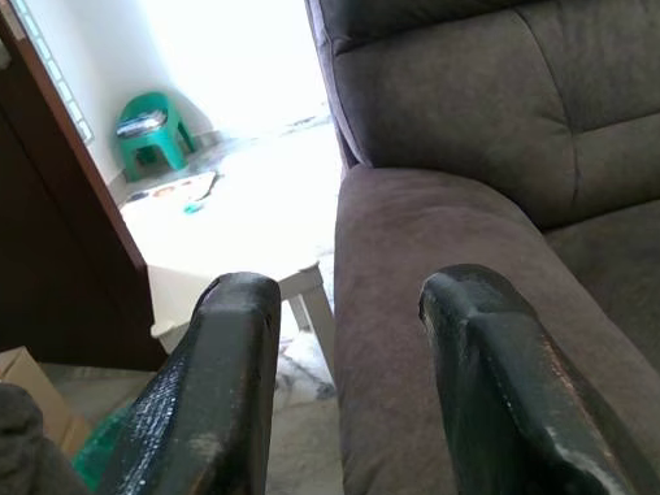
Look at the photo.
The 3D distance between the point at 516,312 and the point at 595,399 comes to 2 centimetres.
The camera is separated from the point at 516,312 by 8 centimetres.
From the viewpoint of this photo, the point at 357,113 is 79 centimetres away.
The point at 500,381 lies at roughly 7 centimetres from the camera.
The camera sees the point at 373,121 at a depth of 78 centimetres.
